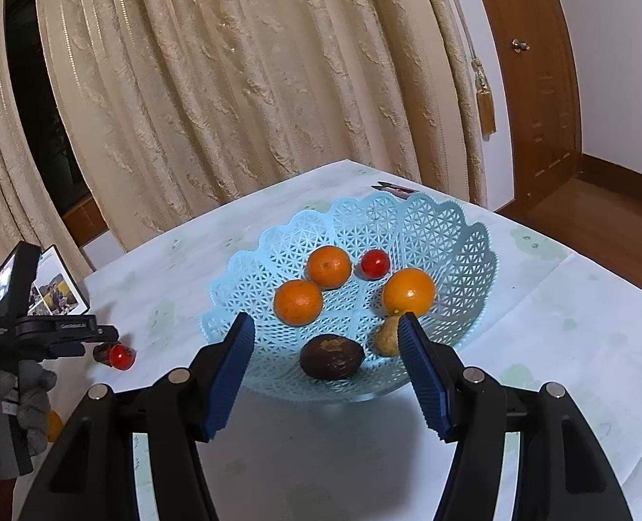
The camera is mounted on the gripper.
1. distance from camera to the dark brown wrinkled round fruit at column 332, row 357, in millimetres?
About 173 mm.
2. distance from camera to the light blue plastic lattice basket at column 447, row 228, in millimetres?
About 224 mm.
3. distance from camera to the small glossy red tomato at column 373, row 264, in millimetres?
About 248 mm.
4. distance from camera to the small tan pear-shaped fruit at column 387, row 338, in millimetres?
About 177 mm.
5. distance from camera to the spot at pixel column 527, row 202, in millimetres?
About 1381 mm.
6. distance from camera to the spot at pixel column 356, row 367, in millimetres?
About 172 mm.
